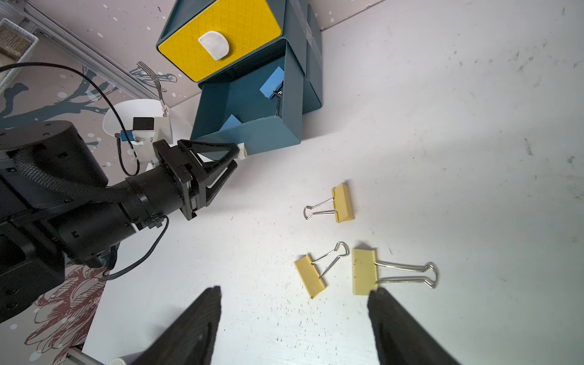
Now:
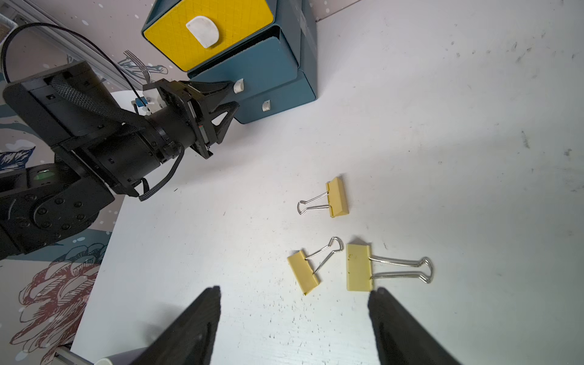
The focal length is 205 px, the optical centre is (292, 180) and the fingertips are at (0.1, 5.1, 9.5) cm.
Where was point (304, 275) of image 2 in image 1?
[310, 279]
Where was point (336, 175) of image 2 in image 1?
[341, 181]
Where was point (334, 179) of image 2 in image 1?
[340, 185]
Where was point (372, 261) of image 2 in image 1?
[378, 266]
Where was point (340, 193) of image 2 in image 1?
[346, 199]
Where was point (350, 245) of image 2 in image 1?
[356, 250]
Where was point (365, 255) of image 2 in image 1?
[370, 259]
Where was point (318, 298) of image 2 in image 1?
[324, 302]
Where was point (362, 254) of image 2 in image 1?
[367, 259]
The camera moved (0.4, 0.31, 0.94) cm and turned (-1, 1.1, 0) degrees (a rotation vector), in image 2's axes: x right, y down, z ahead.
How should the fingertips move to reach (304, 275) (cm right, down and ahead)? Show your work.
Same point in image 1: (310, 279)
Lens distortion: small
Corrected for the turn = (310, 279) rotated by (1, -1.1, 0) degrees = (306, 274)
Parallax in x = 306 − 304 = 2 px, too small to triangulate
Depth ≈ 28.8 cm
Right of the camera ≈ 1.6 cm
Down from the camera ≈ 12.5 cm
Offset = (right, down, depth) − fingertips = (1.6, 12.5, 28.8) − (0.1, 5.1, 9.5) = (1.5, 7.4, 19.3) cm
If I closed now, would that point be between the fingertips? no
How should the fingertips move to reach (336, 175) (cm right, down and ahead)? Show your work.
Same point in image 1: (341, 181)
Lens distortion: small
Corrected for the turn = (341, 181) rotated by (1, -1.1, 0) degrees = (337, 177)
Parallax in y = 177 − 175 = 2 px, too small to triangulate
Depth ≈ 32.8 cm
Right of the camera = (x − centre x) × depth / focal length = (336 − 292) × 32.8 / 205 = 7.0 cm
Down from the camera = (y − centre y) × depth / focal length = (175 − 180) × 32.8 / 205 = -0.8 cm
Offset = (right, down, depth) − fingertips = (7.0, -0.8, 32.8) − (0.1, 5.1, 9.5) = (6.9, -5.9, 23.3) cm
If I closed now, would that point be between the fingertips? no
